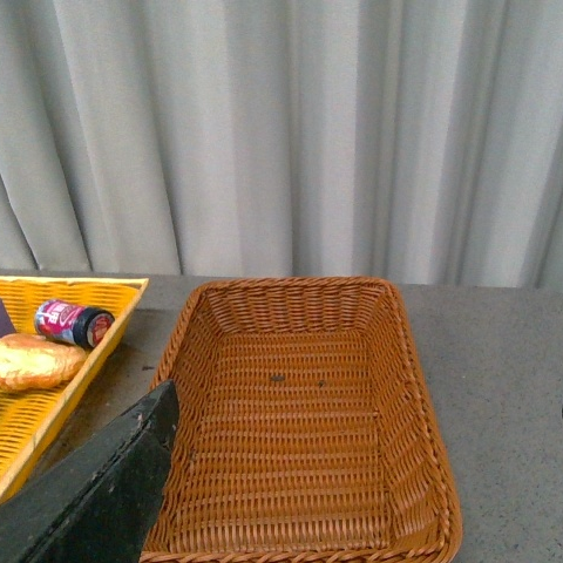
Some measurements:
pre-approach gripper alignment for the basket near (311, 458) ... Left: 1.9 centimeters, down: 26.5 centimeters.
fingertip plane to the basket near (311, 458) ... 20.3 centimeters.
